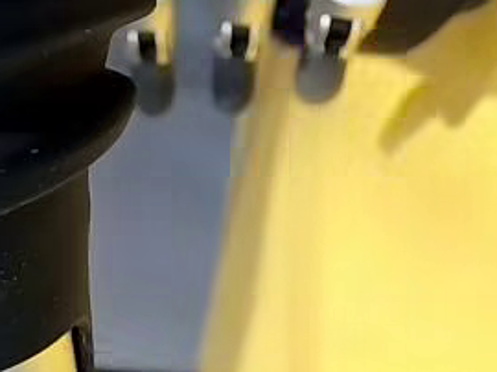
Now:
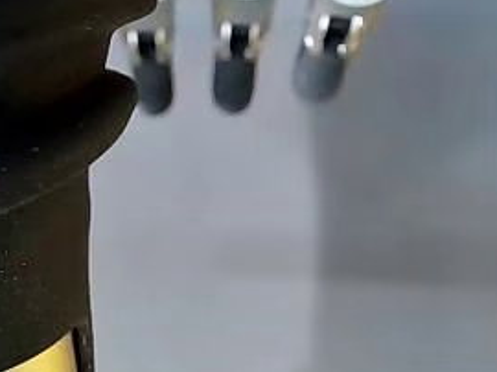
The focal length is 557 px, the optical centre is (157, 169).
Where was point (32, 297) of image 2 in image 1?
on the gripper
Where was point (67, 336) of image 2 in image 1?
on the gripper
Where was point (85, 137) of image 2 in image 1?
on the gripper
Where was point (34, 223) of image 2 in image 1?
on the gripper
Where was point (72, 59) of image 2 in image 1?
on the gripper
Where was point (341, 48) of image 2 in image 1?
on the gripper
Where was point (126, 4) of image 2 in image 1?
on the gripper
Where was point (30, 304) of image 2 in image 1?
on the gripper
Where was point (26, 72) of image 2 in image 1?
on the gripper
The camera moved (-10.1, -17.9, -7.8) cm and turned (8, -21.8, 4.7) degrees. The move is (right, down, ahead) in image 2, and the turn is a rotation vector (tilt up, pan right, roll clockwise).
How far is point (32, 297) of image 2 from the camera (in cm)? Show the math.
In image 1: it moves with the camera, so can't triangulate
Depth ≈ 8.1 cm
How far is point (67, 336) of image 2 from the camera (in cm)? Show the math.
In image 1: it moves with the camera, so can't triangulate
Depth ≈ 8.8 cm
